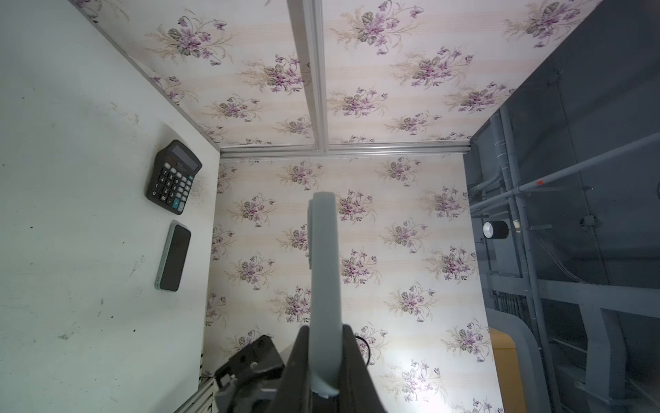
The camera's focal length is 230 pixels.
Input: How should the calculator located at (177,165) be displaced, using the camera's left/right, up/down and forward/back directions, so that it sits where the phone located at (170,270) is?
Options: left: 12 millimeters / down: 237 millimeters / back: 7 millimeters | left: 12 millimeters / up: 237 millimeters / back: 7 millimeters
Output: left: 12 millimeters / down: 237 millimeters / back: 7 millimeters
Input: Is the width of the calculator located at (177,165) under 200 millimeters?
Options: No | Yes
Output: Yes
